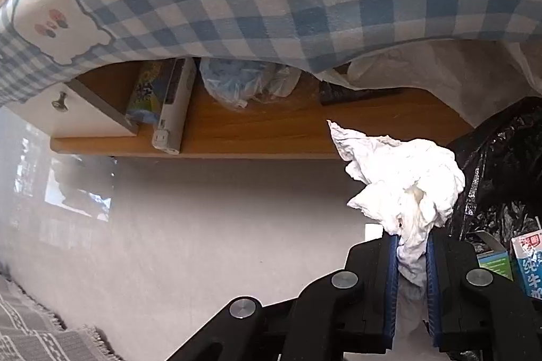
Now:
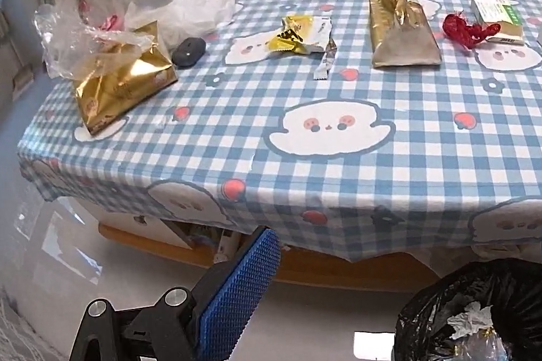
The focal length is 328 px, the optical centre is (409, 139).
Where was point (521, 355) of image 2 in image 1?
out of view
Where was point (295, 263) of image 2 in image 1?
[259, 127]
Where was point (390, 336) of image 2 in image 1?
hidden
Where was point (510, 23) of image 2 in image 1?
out of view
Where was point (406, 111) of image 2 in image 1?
out of view
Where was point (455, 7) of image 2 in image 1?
out of view
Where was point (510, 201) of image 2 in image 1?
out of view
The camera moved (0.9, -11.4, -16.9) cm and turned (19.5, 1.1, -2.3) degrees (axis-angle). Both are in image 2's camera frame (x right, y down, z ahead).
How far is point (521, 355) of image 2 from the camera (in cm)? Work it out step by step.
Match in image 1: out of view, so can't triangulate
Depth: about 50.9 cm
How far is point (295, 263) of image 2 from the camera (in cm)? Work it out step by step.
Match in image 1: (259, 127)
Lens distortion: too large to triangulate
Depth: about 51.0 cm
